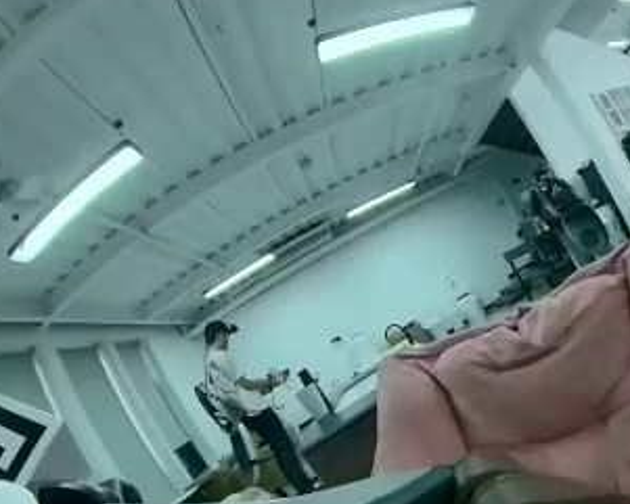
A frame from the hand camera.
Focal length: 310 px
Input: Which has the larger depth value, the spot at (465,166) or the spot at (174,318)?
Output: the spot at (174,318)
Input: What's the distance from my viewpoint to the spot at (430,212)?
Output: 4.26 meters
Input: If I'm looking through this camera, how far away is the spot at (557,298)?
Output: 0.38 meters
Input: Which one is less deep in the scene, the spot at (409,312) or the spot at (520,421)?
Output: the spot at (520,421)
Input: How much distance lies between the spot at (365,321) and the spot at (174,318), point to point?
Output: 2.91 meters
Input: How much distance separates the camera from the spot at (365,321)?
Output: 4.16 meters
